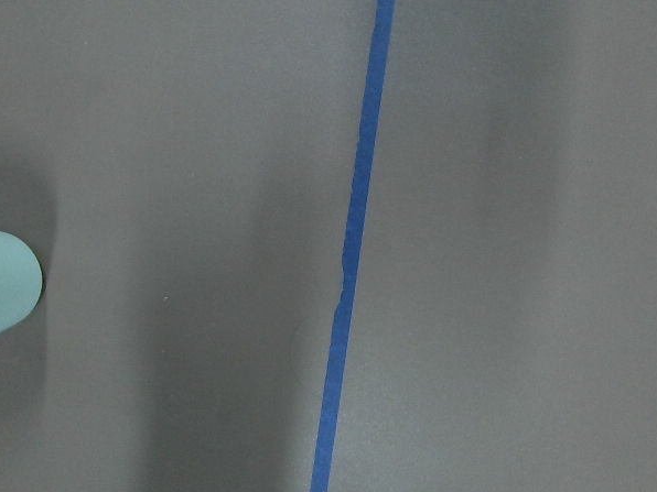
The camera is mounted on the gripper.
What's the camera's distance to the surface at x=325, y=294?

29.2 cm.

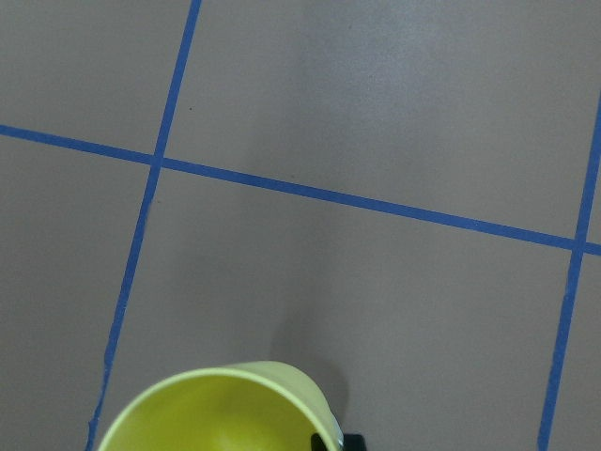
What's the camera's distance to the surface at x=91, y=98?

43.1 cm.

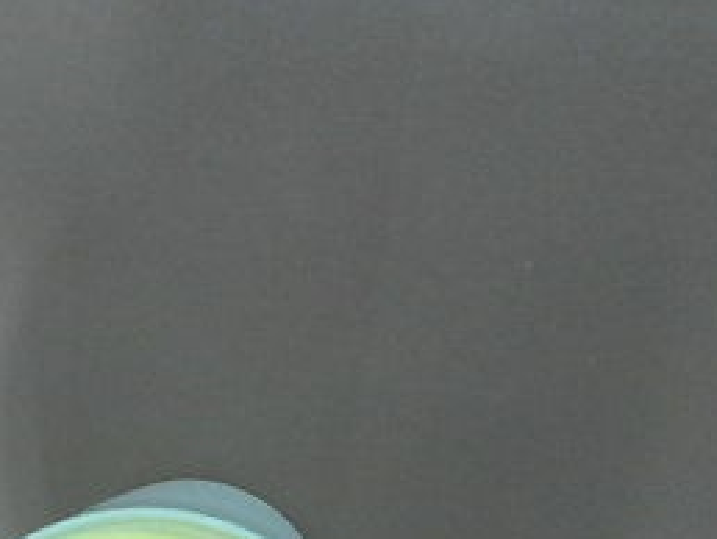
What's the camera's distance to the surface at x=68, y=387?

27.8 cm.

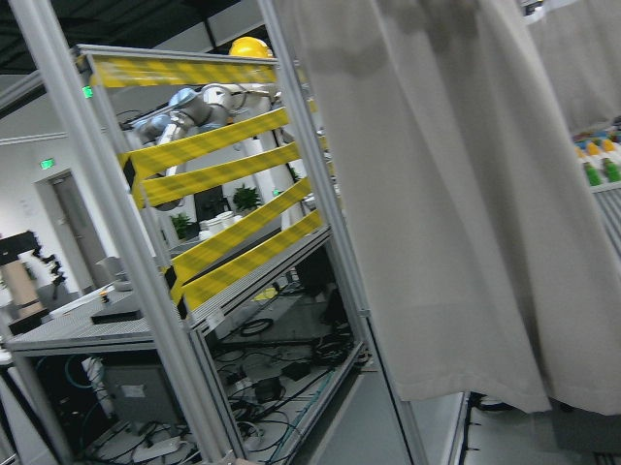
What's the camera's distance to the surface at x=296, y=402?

218.7 cm.

